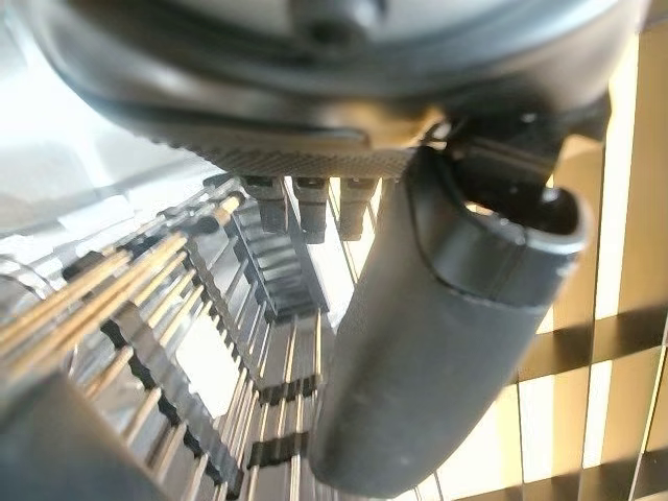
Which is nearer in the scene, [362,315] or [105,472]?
[362,315]

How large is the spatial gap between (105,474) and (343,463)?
0.070 meters

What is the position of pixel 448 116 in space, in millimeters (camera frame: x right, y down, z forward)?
(16, -24, 51)

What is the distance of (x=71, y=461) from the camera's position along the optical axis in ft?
0.283

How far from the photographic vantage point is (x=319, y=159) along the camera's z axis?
3.10 inches

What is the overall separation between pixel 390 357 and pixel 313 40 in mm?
51

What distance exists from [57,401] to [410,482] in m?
0.099

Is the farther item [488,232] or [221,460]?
[221,460]

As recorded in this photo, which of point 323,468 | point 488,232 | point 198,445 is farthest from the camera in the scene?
point 198,445

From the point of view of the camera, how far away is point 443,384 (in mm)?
57

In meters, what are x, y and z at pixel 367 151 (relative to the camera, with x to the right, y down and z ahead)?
(0.004, -0.023, 0.065)

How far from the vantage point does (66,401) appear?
0.093 meters

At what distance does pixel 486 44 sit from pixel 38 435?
0.401 ft

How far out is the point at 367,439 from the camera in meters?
0.070

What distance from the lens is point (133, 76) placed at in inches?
1.86

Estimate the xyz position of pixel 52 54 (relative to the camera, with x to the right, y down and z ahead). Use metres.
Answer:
(-0.044, -0.032, 0.047)

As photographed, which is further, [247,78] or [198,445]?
[198,445]

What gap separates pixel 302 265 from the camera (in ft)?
1.336

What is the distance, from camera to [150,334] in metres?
0.192

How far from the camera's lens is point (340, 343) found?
6.9 cm

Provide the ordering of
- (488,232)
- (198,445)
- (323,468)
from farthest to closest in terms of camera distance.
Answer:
(198,445) → (323,468) → (488,232)

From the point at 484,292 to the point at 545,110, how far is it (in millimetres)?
31

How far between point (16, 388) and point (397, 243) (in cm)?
10.0
